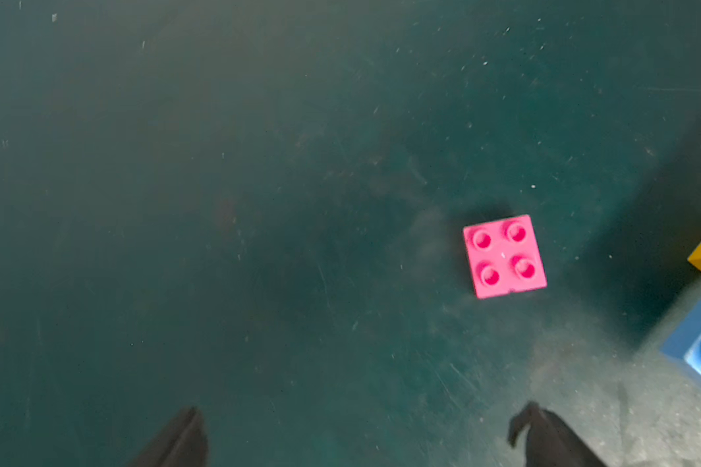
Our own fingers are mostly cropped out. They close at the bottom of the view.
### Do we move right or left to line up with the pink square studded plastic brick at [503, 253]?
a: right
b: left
a

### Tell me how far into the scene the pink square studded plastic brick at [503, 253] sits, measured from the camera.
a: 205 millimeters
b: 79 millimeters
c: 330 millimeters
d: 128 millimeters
a

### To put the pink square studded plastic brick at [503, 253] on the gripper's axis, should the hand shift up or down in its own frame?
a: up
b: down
b

